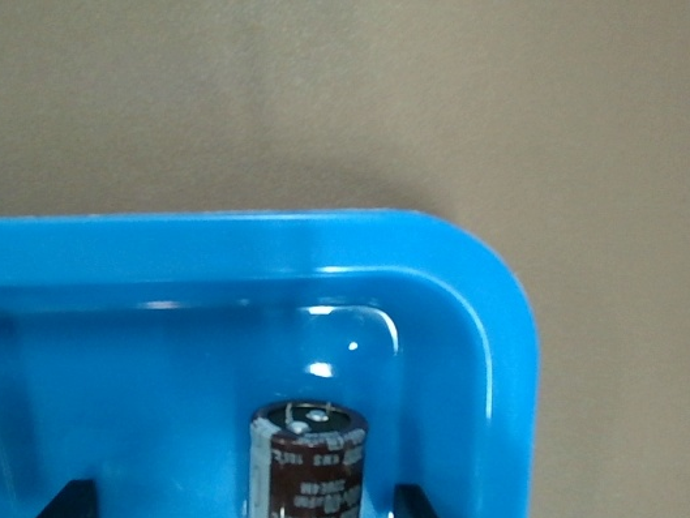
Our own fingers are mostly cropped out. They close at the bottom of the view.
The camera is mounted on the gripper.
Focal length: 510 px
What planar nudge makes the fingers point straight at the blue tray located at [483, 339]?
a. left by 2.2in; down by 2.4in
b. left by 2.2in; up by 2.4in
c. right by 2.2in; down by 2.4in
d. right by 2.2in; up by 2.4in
d. right by 2.2in; up by 2.4in

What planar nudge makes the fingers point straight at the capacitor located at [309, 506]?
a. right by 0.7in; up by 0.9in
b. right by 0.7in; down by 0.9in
a. right by 0.7in; up by 0.9in

